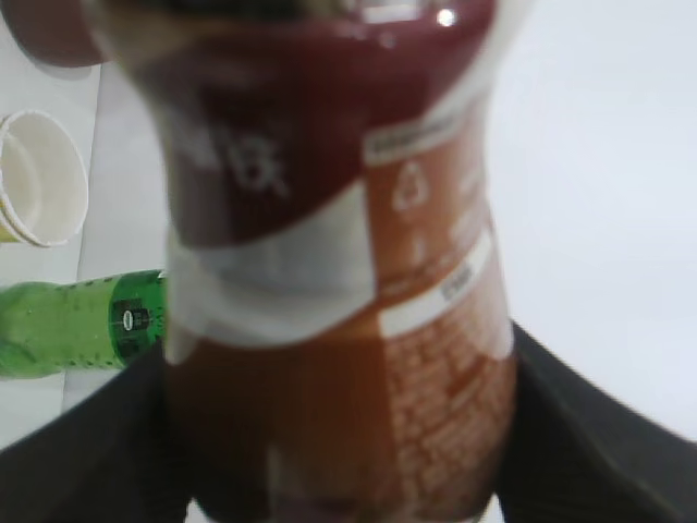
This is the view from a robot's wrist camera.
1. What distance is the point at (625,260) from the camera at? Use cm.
Somewhere near 40.8 centimeters.
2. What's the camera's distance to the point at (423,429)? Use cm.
About 6.8 centimeters from the camera.
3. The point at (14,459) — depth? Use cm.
6.9 centimeters.
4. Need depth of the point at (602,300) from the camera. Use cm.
Close to 40.9 centimeters.
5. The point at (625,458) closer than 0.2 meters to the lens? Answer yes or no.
yes
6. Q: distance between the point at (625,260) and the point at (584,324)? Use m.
They're about 0.057 meters apart.
